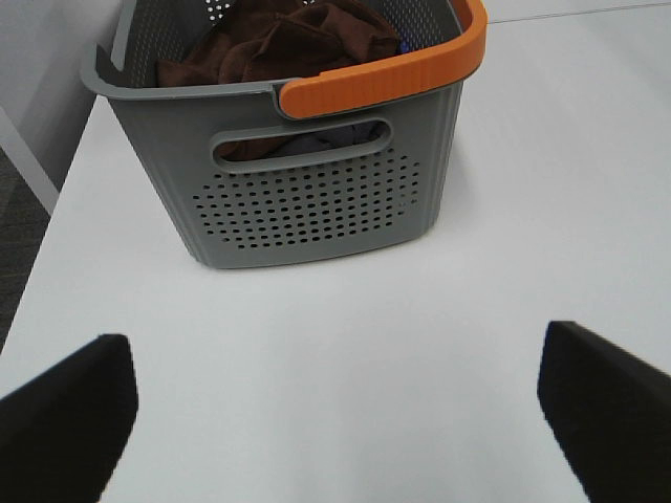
Of the spot at pixel (x=412, y=94) and the spot at pixel (x=483, y=322), the one farther from the camera is the spot at pixel (x=483, y=322).
The picture puts the towel at pixel (x=293, y=43) at a depth of 47.7 cm.
From the viewpoint of this photo, the basket at pixel (x=315, y=199) is 38.5 cm away.
Of the spot at pixel (x=414, y=146) and the spot at pixel (x=130, y=267), the shallower in depth is the spot at pixel (x=414, y=146).
